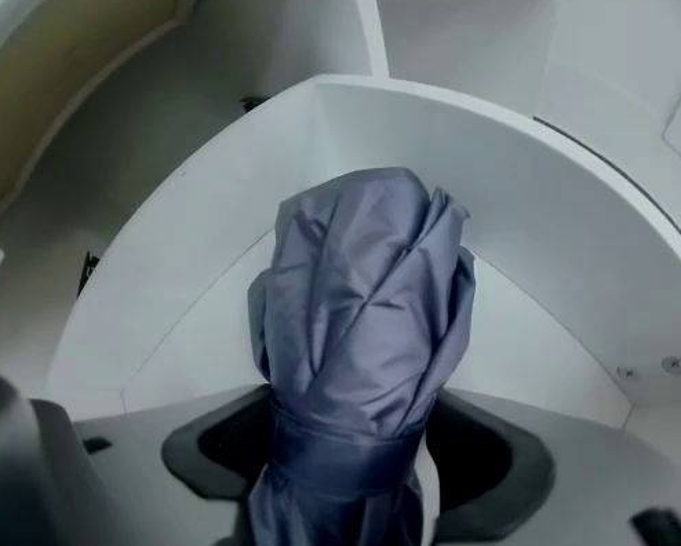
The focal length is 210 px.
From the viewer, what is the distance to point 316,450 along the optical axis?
0.056m

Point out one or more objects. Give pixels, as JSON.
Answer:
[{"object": "umbrella", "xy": [361, 297]}]

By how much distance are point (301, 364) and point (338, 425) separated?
0.023 meters

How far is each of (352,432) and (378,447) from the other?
0.012m

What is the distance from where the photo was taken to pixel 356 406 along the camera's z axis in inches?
2.12

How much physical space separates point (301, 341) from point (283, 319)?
0.011 m

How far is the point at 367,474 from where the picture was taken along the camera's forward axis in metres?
0.054

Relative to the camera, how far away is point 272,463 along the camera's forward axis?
0.206ft

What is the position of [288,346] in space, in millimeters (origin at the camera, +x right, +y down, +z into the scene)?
(-17, 24, 65)

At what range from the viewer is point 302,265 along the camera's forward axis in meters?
0.072

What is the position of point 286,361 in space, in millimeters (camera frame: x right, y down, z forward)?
(-18, 30, 65)

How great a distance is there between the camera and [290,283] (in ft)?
0.235

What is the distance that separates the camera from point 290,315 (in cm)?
6.8

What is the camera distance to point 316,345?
0.199ft
